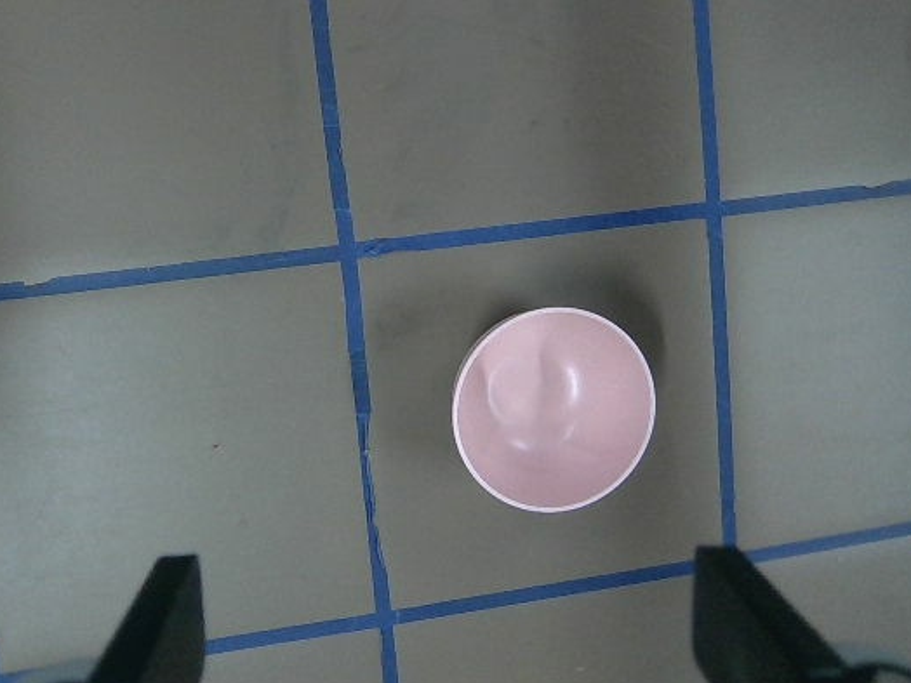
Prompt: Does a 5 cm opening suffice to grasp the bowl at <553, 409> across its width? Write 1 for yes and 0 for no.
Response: 0

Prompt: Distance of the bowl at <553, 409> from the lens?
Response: About 51.1 cm from the camera.

